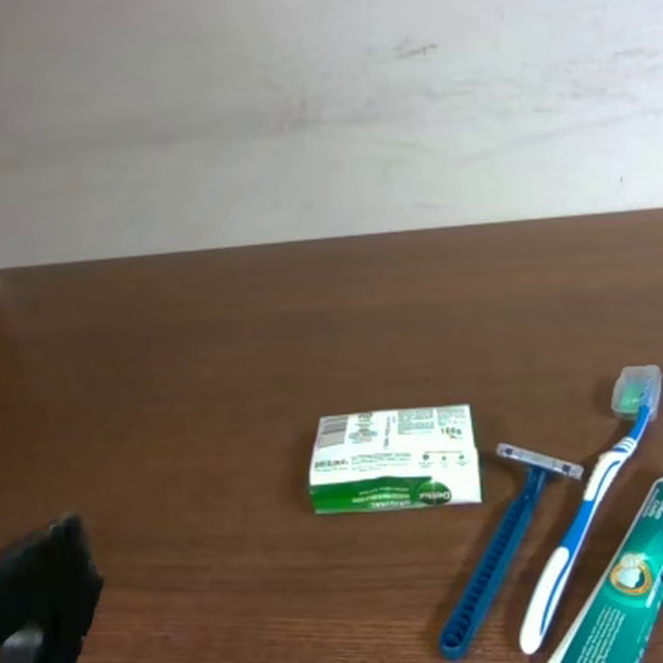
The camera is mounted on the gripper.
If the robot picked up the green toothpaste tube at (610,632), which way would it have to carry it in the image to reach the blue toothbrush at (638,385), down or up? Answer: up
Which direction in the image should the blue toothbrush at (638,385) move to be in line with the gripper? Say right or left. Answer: left
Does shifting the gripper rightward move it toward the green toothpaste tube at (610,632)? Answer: yes
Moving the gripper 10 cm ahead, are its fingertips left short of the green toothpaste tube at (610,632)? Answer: no
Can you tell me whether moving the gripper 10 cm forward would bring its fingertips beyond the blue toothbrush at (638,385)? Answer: no
